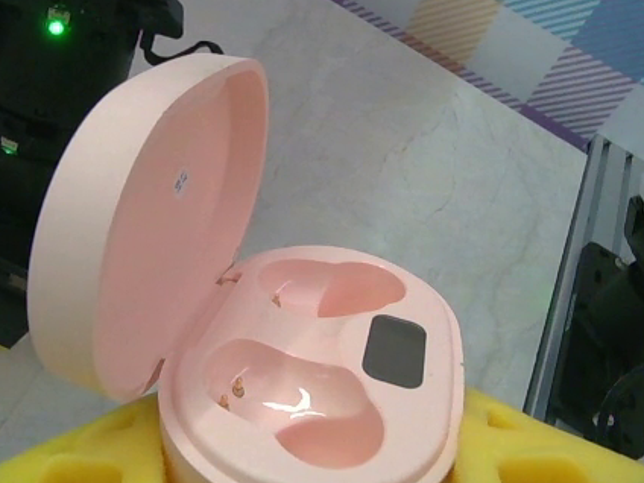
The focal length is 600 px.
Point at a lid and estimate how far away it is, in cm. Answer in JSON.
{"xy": [140, 236], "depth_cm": 7.0}
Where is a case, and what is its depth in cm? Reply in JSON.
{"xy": [315, 416], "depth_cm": 7.8}
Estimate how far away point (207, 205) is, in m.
0.098
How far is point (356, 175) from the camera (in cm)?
51.7
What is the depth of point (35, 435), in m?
0.300
